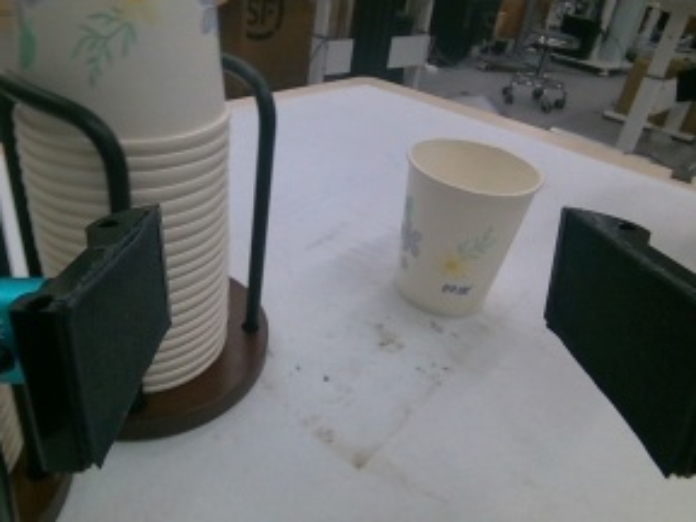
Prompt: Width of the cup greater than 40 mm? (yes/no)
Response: yes

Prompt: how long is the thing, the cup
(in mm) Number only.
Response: 98

